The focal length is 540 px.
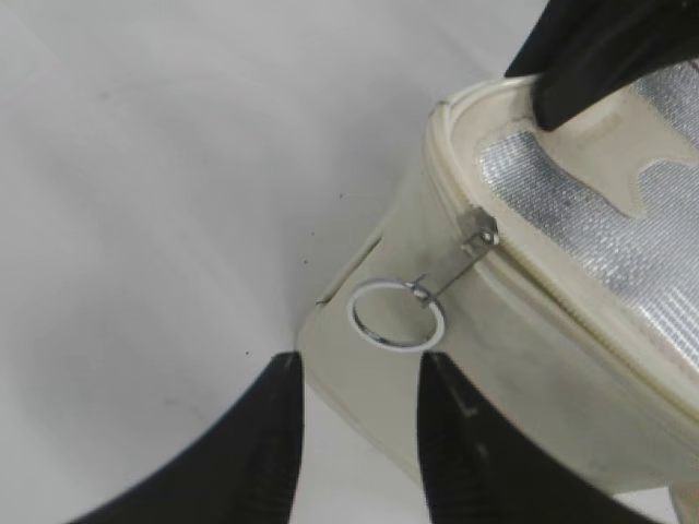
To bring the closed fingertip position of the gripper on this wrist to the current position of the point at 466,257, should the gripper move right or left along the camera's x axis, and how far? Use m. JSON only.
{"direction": "right", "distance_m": 0.029}

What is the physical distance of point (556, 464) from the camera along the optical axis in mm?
77

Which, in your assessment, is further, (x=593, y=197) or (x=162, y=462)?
(x=162, y=462)

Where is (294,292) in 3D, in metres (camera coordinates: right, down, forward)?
(-0.028, 0.024, 0.271)

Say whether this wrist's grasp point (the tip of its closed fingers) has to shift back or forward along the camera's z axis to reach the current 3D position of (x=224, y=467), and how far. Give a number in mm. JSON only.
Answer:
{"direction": "back", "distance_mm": 46}

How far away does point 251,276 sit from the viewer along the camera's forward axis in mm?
267

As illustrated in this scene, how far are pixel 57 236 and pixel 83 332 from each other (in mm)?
49

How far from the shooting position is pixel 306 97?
0.359m

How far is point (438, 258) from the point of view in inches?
6.06

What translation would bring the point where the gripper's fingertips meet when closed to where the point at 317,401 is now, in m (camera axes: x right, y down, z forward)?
(-0.017, 0.036, 0.123)

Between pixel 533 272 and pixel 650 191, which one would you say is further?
pixel 650 191

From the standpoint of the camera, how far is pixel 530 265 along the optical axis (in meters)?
0.137

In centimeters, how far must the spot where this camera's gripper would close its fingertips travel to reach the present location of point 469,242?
5.2

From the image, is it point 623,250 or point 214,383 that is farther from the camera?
point 214,383

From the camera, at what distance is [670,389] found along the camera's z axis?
5.14 inches

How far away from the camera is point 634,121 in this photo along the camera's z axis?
0.203 meters

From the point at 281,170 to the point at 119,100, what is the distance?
0.315ft

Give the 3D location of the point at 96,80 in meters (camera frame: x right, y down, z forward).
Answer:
(-0.141, -0.092, 0.303)

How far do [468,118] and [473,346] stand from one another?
6.9 cm

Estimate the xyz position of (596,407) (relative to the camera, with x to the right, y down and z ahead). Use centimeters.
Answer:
(6.4, 4.3, 14.1)

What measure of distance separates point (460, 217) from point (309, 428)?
5.26 inches

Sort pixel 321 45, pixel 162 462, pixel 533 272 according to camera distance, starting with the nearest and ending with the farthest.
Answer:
1. pixel 533 272
2. pixel 162 462
3. pixel 321 45

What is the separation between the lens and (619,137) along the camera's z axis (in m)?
0.194

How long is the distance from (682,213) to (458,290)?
0.089m

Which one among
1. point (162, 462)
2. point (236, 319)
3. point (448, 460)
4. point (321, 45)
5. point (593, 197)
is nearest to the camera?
point (448, 460)

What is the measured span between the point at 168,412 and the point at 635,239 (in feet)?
0.597

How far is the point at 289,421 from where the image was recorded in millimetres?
98
